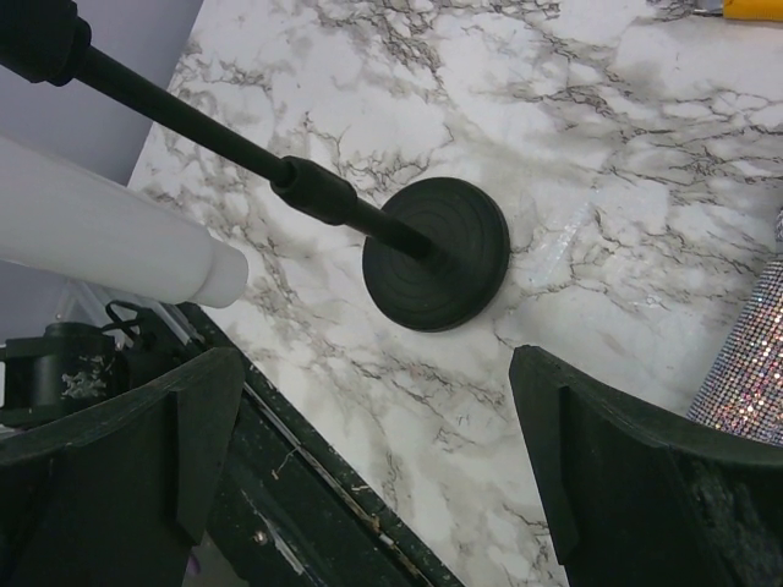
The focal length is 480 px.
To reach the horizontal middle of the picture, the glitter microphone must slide left.
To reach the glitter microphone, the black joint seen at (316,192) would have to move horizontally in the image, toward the right.
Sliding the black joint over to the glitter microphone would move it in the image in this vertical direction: down.
